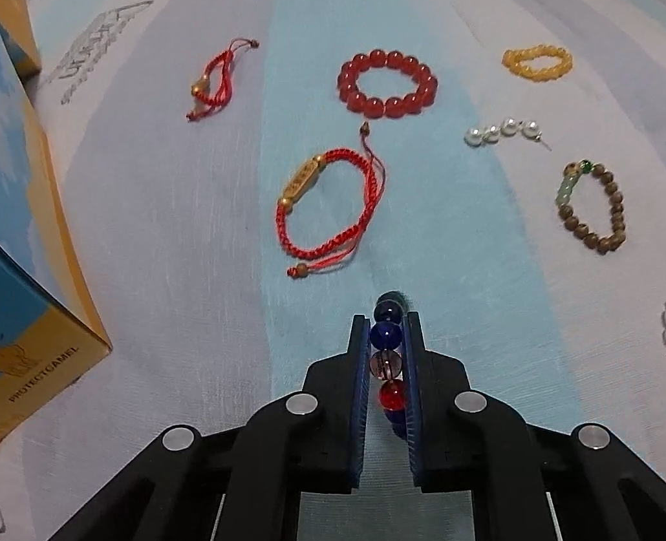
depth from camera for the spot at (213, 180)
Report lengths in cm. Answer in JSON.
Answer: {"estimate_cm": 22.5}
Q: distance between the spot at (496, 445) and the spot at (243, 305) in cm? Answer in JSON.
Answer: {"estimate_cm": 14.4}
Along the viewing direction, how far away is the spot at (519, 117) in cm? Answer in JSON.
Answer: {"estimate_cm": 24.2}
Report the depth value at the spot at (338, 471). Report lengths in cm. Answer in JSON.
Answer: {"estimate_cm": 6.7}
which is nearer, the spot at (167, 311) or the spot at (496, 445)
Answer in JSON.
Answer: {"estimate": "spot at (496, 445)"}
I'd like the distance from the camera to the spot at (629, 122). Report lengths in cm. Answer in JSON.
Answer: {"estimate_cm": 24.1}
How far does the camera sit from the spot at (243, 305) in cm? Answer in JSON.
Answer: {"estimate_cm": 18.7}
